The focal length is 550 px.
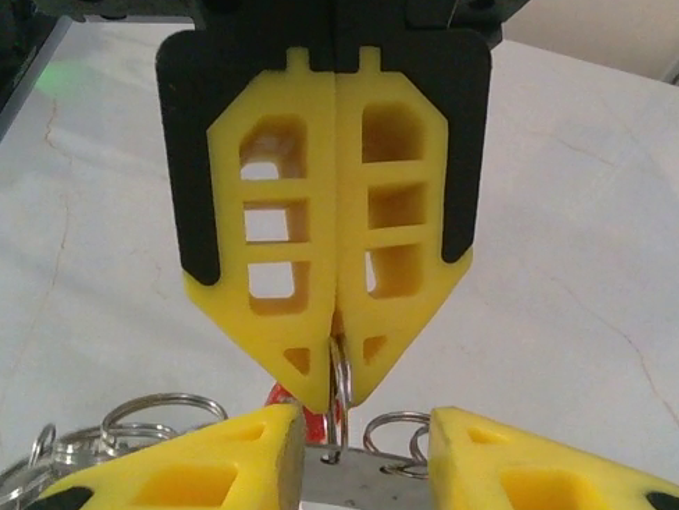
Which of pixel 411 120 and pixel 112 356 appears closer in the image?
pixel 411 120

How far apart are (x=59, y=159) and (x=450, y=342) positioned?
10.11 inches

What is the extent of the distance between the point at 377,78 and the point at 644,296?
38.3cm

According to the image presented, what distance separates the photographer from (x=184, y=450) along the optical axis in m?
0.07

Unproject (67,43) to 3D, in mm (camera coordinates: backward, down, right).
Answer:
(-401, -155, -200)

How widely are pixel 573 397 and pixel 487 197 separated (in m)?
0.16

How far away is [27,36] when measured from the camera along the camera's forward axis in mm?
375

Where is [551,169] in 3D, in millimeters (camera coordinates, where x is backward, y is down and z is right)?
(-467, -75, 185)

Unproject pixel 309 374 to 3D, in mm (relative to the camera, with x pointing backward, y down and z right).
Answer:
(-102, 22, -5)

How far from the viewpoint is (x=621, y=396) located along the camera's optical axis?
0.33 m

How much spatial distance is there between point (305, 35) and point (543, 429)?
0.915 ft

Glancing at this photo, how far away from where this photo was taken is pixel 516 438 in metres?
0.08

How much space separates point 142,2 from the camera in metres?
0.10

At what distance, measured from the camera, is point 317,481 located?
111mm

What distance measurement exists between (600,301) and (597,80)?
35.6 cm

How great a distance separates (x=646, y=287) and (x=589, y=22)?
42.9 cm

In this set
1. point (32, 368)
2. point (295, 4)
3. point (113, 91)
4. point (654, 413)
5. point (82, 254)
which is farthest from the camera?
point (113, 91)

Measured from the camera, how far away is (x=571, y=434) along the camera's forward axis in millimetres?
302

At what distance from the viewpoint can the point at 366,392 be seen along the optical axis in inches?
4.20

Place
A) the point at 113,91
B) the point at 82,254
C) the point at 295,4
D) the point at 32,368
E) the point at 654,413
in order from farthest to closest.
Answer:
the point at 113,91 > the point at 654,413 > the point at 82,254 > the point at 32,368 > the point at 295,4

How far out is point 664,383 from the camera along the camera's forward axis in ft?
1.13

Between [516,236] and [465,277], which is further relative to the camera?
[516,236]

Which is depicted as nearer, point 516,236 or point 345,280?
point 345,280
